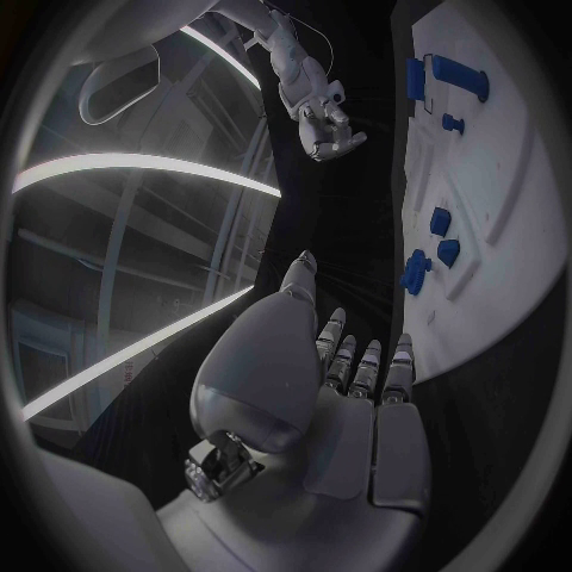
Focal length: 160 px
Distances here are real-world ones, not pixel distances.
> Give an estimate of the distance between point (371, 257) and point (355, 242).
~0.167 m
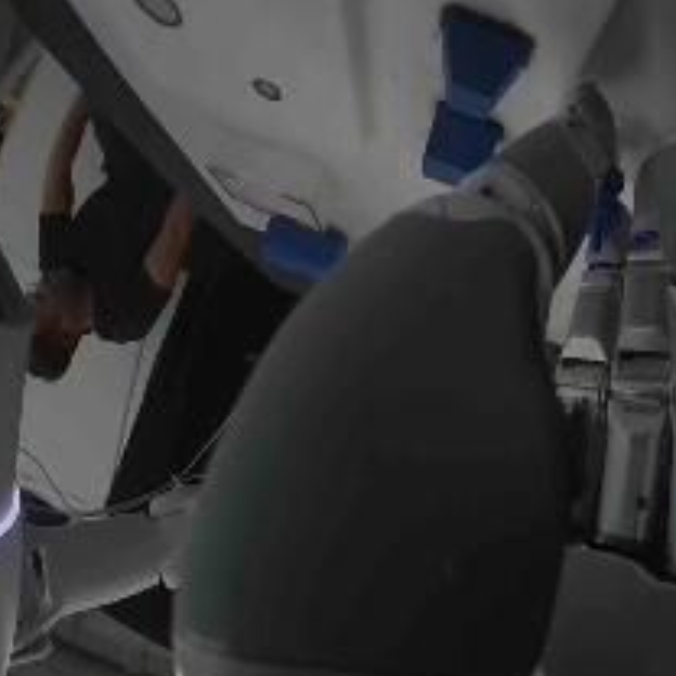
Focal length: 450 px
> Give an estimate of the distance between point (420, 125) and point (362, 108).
~0.025 m
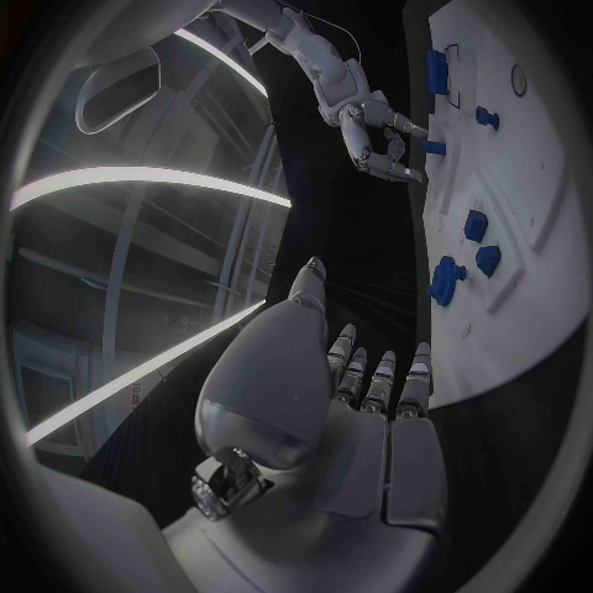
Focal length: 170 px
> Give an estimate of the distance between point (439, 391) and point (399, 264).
~1.033 m
